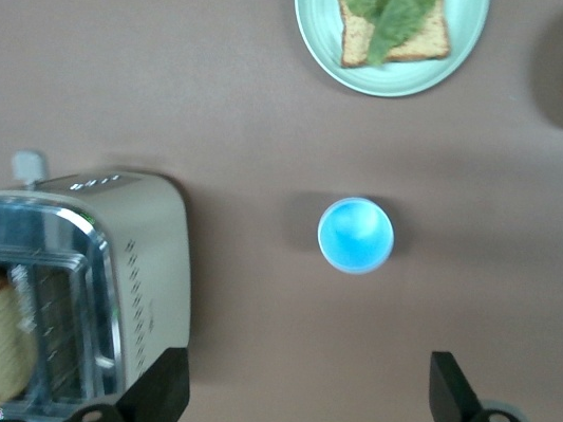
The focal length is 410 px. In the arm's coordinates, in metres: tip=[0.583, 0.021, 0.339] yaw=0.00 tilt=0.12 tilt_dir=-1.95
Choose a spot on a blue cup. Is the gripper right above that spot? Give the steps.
Blue cup: at (355, 228)
Spot straight below the gripper: (339, 216)
Offset right in the picture ≈ 0.019 m
Offset up in the picture ≈ -0.016 m
Picture right, in the arm's axes = (cos(yaw), sin(yaw)) = (cos(0.00), sin(0.00)) = (1.000, 0.000)
Picture up, in the arm's axes = (-sin(yaw), cos(yaw)) = (0.000, 1.000)
Move = offset right × picture right + offset up × picture up = 0.019 × (1.000, 0.000) + (-0.016) × (0.000, 1.000) = (0.019, -0.016) m
Target = tip + move = (0.583, 0.021) + (0.019, -0.016) = (0.602, 0.005) m
Distance to move = √(0.019² + (-0.016)²) = 0.025 m
Lined up (within 0.02 m)? 0.025 ≥ 0.02, so no
